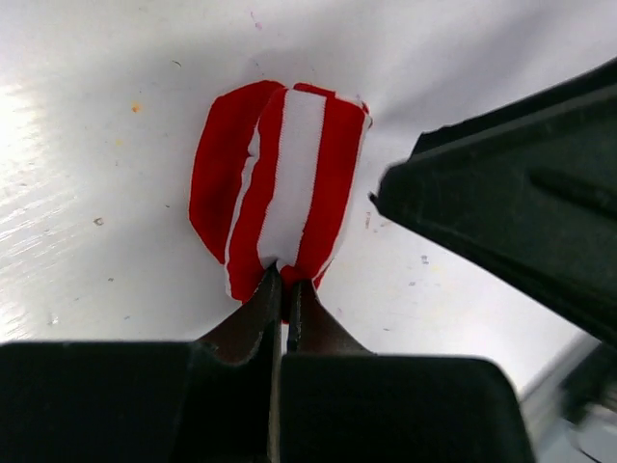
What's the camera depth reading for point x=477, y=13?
about 20.2 cm
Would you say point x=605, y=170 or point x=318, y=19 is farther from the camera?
point x=318, y=19
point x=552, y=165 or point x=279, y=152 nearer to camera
point x=552, y=165
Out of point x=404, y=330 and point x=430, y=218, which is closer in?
point x=430, y=218
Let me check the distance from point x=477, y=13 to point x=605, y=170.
about 17.1 cm
